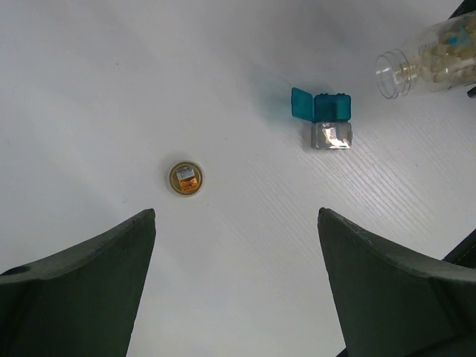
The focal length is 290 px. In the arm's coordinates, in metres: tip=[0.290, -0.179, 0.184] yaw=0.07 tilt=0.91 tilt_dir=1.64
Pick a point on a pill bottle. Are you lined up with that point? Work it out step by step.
Pill bottle: at (435, 61)
Spot straight below the gripper: (238, 201)
Gap right in the image ~ 0.145 m
Gap up in the image ~ 0.106 m
Image right, in the arm's axes = (cos(yaw), sin(yaw)) = (cos(0.07), sin(0.07)) = (0.998, 0.070)
Image up, in the arm's axes = (-sin(yaw), cos(yaw)) = (-0.070, 0.998)
Move = gap right * image right + gap up * image up = 0.145 * (0.998, 0.070) + 0.106 * (-0.070, 0.998) = (0.137, 0.116) m
Goal = tip + move = (0.290, -0.179) + (0.137, 0.116) = (0.427, -0.063) m
Distance to move = sqrt(0.137**2 + 0.116**2) = 0.180 m
Lined up (within 0.02 m)? 0.180 >= 0.02, so no
